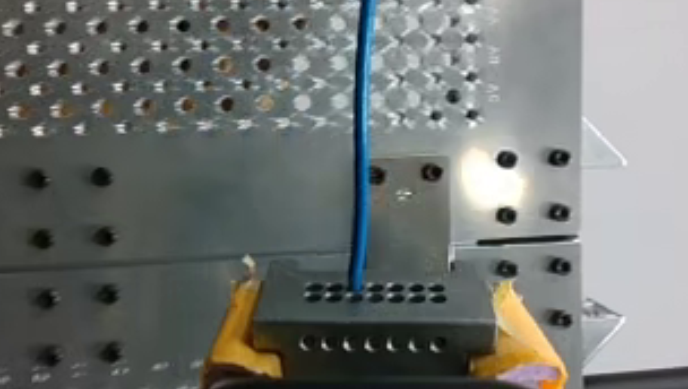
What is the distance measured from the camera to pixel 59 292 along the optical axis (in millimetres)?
353

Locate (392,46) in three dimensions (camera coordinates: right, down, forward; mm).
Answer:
(26, -78, 358)

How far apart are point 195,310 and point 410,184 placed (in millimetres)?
131

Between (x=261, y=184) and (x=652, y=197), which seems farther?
(x=652, y=197)

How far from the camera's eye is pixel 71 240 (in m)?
0.35

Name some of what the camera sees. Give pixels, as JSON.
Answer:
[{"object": "blue cable", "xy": [363, 89]}, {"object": "connector", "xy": [370, 310]}]

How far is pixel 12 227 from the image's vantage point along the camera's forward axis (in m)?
0.35

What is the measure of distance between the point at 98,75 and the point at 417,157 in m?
0.17

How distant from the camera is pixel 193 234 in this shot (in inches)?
14.05

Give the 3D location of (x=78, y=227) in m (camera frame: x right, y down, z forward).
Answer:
(-0.135, 0.017, 0.352)

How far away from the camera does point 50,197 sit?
1.148ft

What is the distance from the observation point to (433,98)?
362mm

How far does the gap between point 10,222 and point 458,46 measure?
0.25m

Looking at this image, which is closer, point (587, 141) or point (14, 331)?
point (14, 331)

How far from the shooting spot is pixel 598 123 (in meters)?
0.41

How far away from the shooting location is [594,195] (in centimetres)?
41.4

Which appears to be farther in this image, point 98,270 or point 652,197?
point 652,197

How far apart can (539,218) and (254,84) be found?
0.556ft
